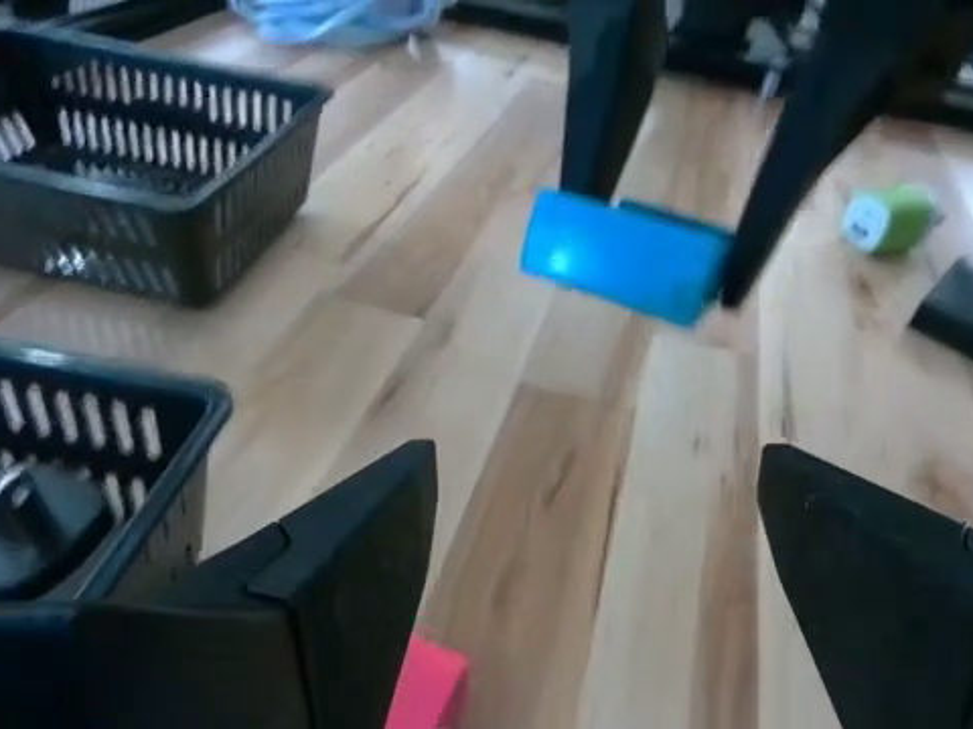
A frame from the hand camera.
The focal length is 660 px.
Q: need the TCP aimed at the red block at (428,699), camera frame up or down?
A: As shown by the wrist cam, the gripper reaches the red block at (428,699) in aim by moving down.
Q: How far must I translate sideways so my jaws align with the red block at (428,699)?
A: The off-center distance of the red block at (428,699) from the gripper centerline is 3.2 centimeters left.
